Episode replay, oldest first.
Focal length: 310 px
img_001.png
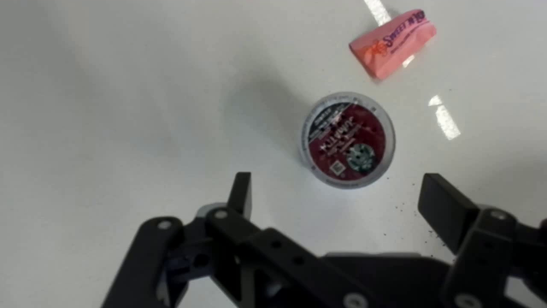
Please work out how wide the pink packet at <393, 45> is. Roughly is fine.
3cm

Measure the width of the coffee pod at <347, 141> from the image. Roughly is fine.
5cm

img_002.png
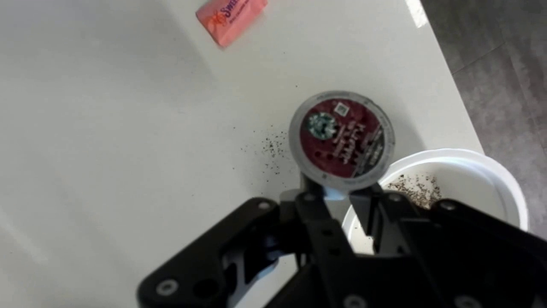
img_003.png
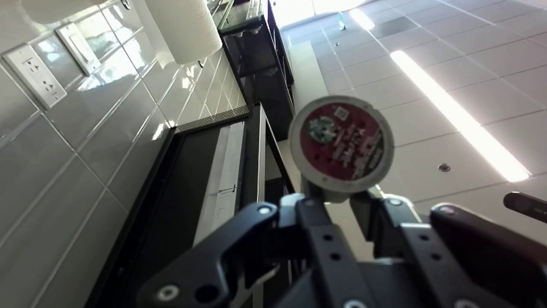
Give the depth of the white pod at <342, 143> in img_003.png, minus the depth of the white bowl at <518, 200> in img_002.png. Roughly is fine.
-11cm

